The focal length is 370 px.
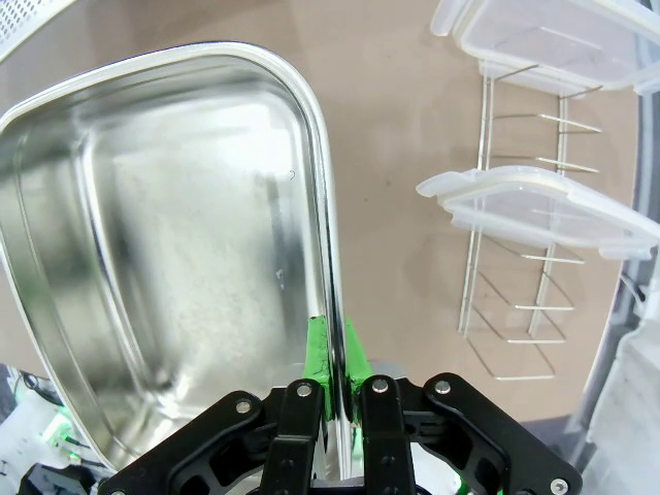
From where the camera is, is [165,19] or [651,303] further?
[651,303]

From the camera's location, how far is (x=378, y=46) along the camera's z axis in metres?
0.315

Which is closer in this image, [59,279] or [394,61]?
[59,279]

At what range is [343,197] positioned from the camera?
35.9 cm

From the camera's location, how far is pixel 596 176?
33.4 centimetres

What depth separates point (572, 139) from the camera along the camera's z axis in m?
0.326

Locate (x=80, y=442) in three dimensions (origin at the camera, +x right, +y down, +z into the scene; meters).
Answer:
(-0.546, 0.408, 0.619)

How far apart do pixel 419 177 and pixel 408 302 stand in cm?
12.9

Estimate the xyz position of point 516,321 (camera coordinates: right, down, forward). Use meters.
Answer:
(0.210, 0.073, 0.387)

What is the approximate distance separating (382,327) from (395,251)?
0.085m

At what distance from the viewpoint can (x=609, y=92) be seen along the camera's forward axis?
1.003 feet

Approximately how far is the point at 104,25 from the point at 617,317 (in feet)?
6.155

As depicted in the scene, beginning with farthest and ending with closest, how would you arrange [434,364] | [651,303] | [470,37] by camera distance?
1. [651,303]
2. [434,364]
3. [470,37]

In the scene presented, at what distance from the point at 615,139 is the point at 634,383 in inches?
57.38

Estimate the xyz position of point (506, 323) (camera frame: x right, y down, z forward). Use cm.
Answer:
(19.8, 7.5, 38.8)

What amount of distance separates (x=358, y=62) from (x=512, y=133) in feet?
0.544

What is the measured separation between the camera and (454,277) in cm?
37.6

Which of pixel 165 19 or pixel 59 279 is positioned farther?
pixel 165 19

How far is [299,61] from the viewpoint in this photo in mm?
322

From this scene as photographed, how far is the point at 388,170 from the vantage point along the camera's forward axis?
0.349m

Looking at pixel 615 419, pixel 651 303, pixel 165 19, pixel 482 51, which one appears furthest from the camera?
pixel 615 419

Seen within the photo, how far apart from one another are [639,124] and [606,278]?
0.660 feet

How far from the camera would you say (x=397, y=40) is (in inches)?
12.31
